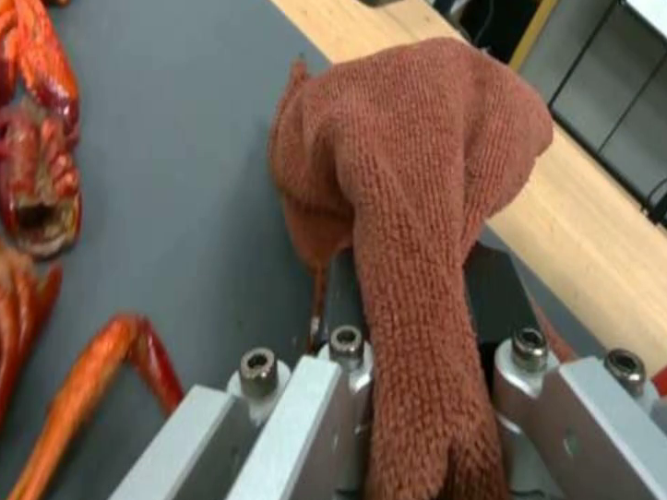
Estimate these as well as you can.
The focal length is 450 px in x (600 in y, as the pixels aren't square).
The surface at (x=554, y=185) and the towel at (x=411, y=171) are 362 mm apart.
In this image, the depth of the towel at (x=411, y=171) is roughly 110 mm.
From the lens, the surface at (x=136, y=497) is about 66 mm away.
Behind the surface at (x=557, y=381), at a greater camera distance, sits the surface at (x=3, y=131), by 88 mm.
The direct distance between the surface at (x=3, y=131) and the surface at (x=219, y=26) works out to 157 mm.
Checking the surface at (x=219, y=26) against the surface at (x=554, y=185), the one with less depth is the surface at (x=219, y=26).
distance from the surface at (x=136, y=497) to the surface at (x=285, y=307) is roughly 126 mm
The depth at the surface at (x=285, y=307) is 192 mm.
